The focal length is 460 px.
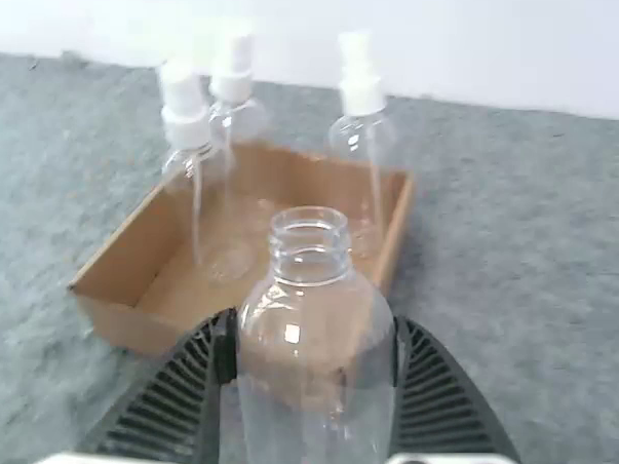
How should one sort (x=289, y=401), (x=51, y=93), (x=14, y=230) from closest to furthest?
1. (x=289, y=401)
2. (x=14, y=230)
3. (x=51, y=93)

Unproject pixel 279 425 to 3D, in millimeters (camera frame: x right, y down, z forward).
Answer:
(-8, 54, 130)

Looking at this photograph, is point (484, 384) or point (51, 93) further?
point (51, 93)

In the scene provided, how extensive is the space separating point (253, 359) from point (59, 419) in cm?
19.0

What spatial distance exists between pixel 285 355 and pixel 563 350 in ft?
0.720

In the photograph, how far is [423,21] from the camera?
1.389 ft

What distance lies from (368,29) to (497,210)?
21.7cm

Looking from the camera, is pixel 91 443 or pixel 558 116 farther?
pixel 558 116

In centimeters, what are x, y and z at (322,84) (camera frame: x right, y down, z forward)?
(1.4, -15.9, 50.1)

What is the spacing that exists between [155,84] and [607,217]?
458mm

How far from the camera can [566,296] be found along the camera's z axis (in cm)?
29.7

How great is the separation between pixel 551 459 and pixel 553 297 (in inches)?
4.10

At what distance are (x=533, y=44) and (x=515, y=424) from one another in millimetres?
331

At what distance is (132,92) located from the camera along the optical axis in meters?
0.505

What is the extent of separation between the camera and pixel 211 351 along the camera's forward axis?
10.9cm

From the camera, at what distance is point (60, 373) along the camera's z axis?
271 mm

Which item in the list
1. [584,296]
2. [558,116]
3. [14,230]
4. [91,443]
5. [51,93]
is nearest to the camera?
[91,443]

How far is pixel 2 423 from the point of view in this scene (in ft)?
0.822

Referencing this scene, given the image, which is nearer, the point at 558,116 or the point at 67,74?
the point at 558,116

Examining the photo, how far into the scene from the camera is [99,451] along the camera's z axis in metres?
0.079

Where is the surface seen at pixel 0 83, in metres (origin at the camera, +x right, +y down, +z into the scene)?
(-0.351, -0.168, 0.530)

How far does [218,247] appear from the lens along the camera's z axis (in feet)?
1.095

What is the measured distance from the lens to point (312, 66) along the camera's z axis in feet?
1.592
